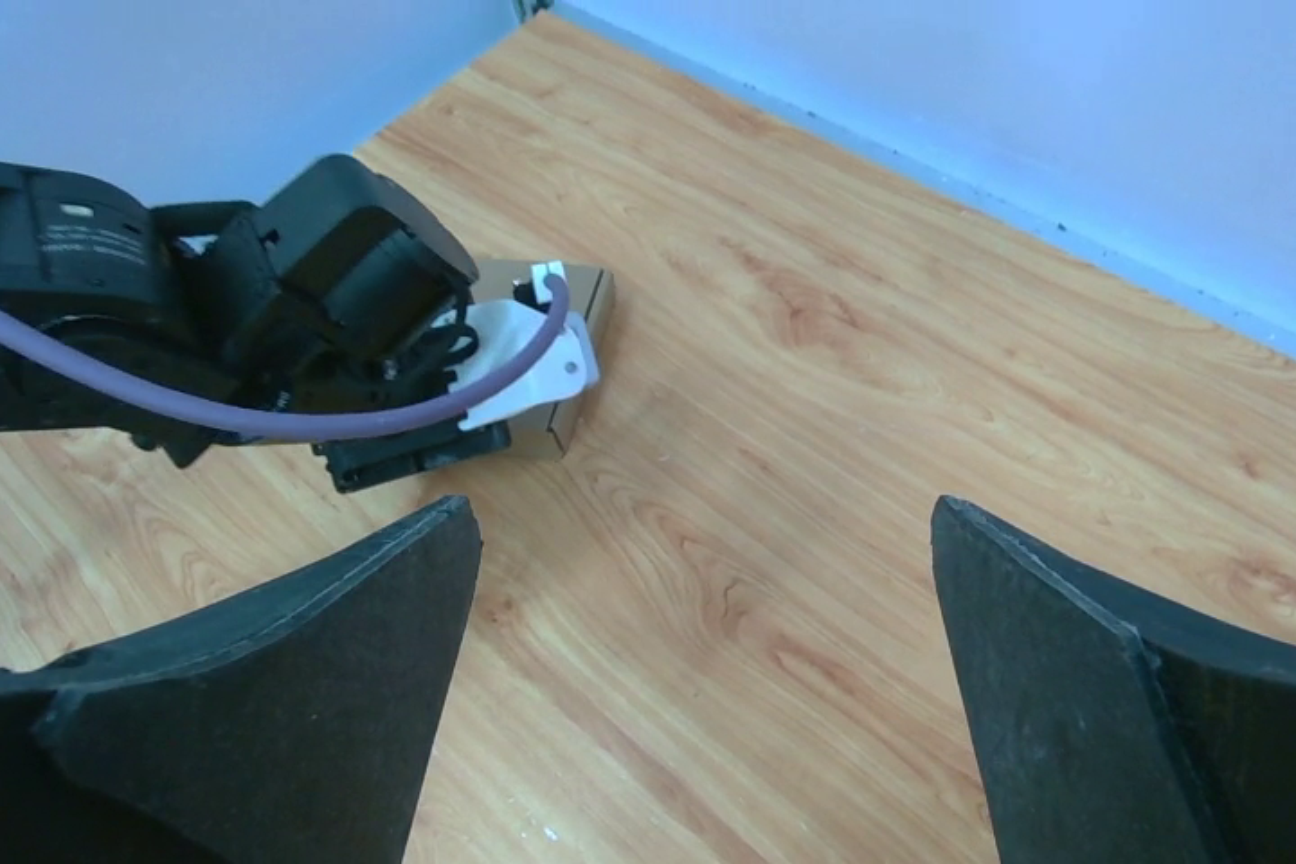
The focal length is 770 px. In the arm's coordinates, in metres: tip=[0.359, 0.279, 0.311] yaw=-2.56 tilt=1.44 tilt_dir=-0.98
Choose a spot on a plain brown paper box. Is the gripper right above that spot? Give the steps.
Plain brown paper box: pixel (540, 427)
Spot straight below the gripper: (749, 764)
Offset right in the image ≈ -0.120 m
Offset up in the image ≈ 0.188 m
Image right, in the arm's axes = (cos(yaw), sin(yaw)) = (cos(-2.56), sin(-2.56)) = (-0.836, -0.549)
Image up, in the arm's axes = (-sin(yaw), cos(yaw)) = (0.549, -0.836)
Move = offset right × image right + offset up × image up = -0.120 × (-0.836, -0.549) + 0.188 × (0.549, -0.836) = (0.204, -0.091) m
New position = tip + move = (0.359, 0.279) + (0.204, -0.091) = (0.563, 0.188) m
Distance to move = √(0.204² + (-0.091)²) = 0.223 m
Lined up (within 0.02 m)? 0.223 ≥ 0.02, so no
